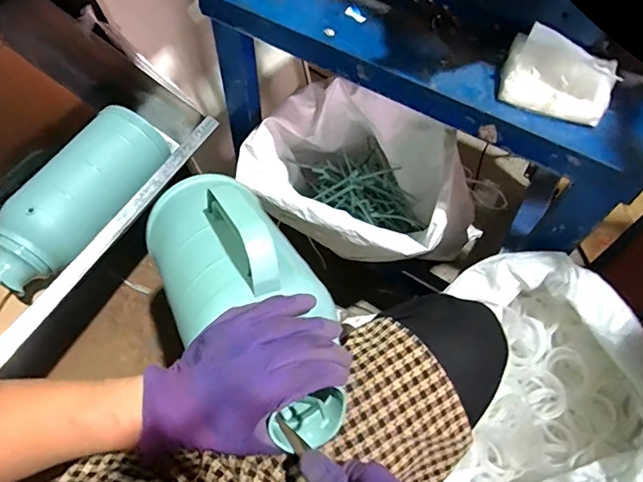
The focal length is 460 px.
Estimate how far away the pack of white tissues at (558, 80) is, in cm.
55.2
